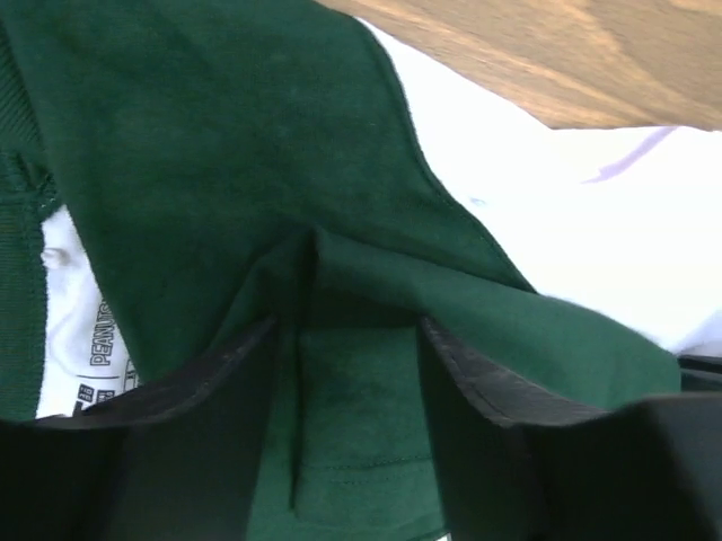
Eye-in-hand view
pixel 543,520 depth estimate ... 2 inches
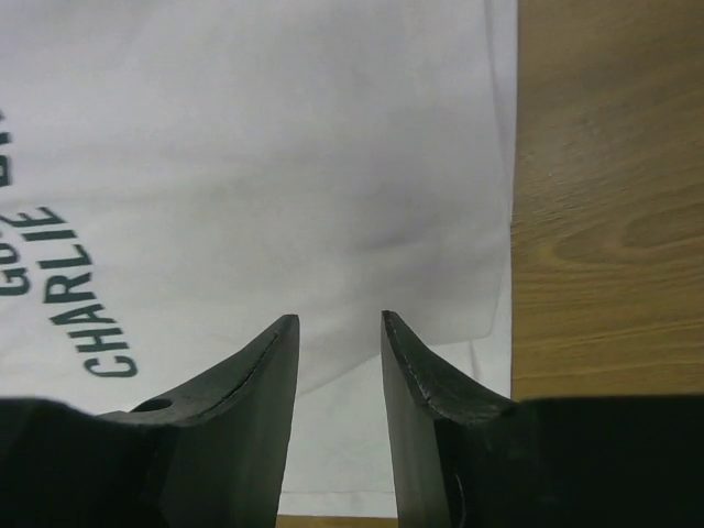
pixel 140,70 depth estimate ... 6 inches
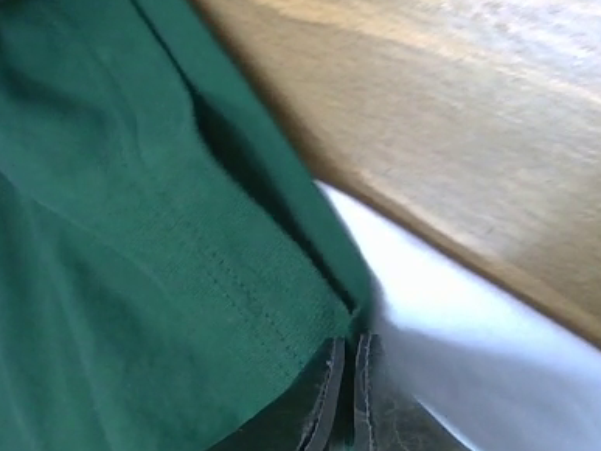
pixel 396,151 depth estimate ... 6 inches
